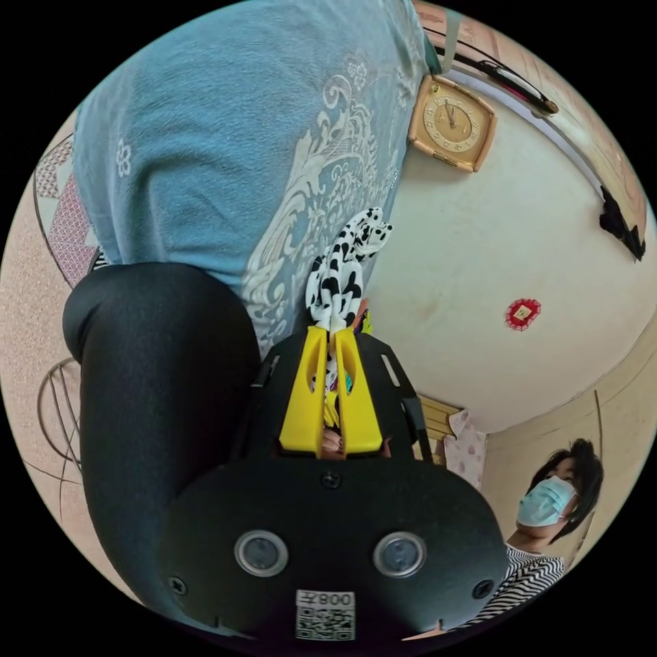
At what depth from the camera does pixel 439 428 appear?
227.1 centimetres

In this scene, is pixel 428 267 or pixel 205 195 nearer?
pixel 205 195

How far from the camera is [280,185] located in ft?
0.392

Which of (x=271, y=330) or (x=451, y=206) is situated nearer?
(x=271, y=330)

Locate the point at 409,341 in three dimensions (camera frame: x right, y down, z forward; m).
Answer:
(0.832, 0.063, 1.913)

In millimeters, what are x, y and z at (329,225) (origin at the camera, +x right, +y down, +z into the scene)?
(0, -177, 284)

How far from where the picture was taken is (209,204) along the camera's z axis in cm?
9.0

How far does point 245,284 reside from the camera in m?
0.153

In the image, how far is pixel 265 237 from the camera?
0.136 meters

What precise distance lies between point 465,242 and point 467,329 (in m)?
0.825

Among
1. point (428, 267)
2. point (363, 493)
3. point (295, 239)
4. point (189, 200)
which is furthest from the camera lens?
point (428, 267)

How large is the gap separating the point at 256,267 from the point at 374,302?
1645 mm

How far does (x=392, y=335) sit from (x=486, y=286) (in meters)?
1.042

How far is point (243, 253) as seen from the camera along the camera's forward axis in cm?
13.1

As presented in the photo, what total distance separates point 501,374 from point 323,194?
252.3 centimetres

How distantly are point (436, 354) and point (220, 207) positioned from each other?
2.199m

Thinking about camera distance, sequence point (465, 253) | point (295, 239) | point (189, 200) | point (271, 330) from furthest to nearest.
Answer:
point (465, 253), point (271, 330), point (295, 239), point (189, 200)

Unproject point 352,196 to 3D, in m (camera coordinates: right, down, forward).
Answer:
(0.047, -0.282, 0.333)

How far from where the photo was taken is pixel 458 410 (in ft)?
7.952

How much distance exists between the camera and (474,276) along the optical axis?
44.59 inches

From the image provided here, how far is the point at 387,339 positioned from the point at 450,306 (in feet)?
2.544

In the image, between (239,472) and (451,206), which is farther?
(451,206)

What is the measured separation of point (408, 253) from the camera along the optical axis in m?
1.244
